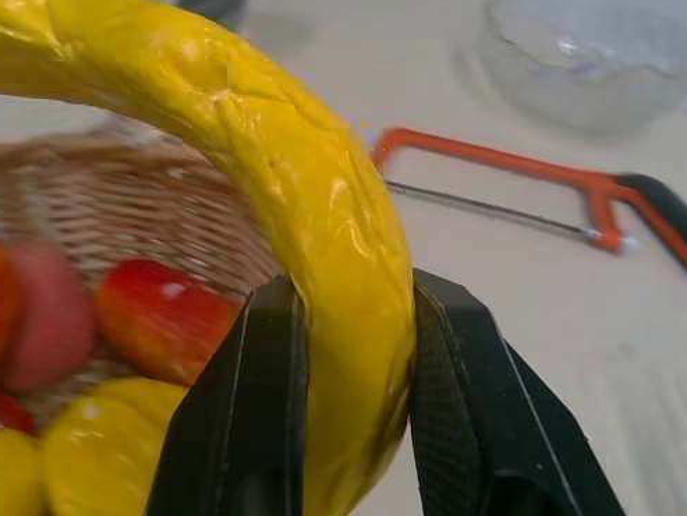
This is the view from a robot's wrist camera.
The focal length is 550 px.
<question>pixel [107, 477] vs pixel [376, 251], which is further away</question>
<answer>Pixel [107, 477].</answer>
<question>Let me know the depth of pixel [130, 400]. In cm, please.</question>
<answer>20 centimetres.</answer>
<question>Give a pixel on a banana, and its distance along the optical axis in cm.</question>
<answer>[205, 115], 8 centimetres</answer>
